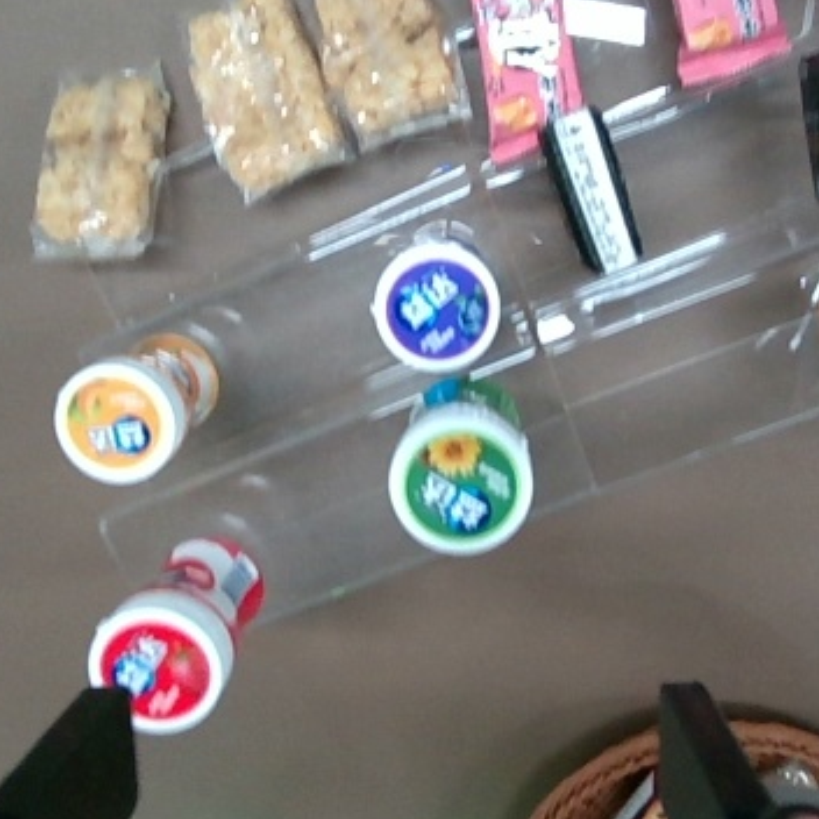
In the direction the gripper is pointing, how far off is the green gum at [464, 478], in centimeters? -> 18.6 centimeters along the approach axis.
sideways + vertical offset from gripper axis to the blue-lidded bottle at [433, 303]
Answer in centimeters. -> Move the gripper 0.4 centimeters to the left and 5.8 centimeters up.
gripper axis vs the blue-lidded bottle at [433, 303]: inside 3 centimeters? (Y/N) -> N.
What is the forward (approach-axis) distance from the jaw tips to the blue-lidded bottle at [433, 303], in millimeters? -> The blue-lidded bottle at [433, 303] is 242 millimeters ahead.
